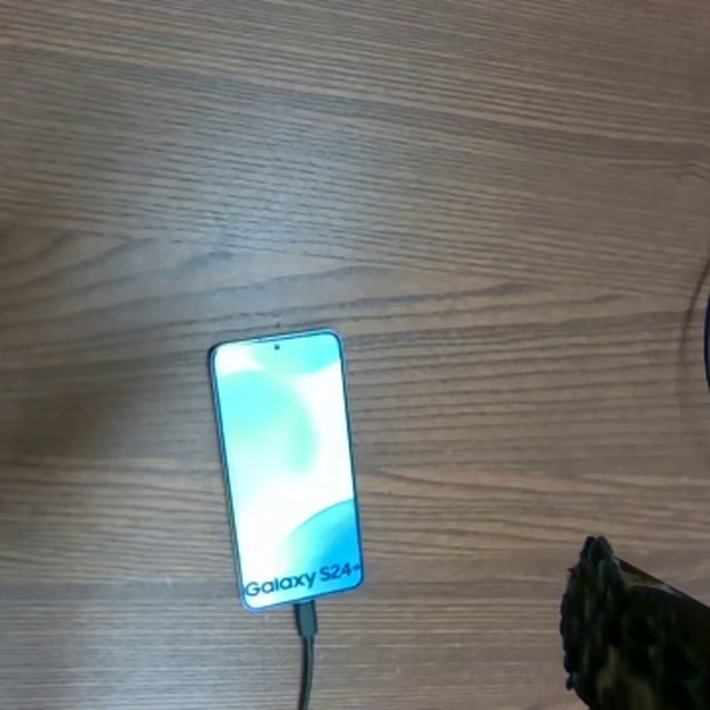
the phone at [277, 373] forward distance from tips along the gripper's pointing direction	10 inches.
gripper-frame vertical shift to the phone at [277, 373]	Down: 4 inches.
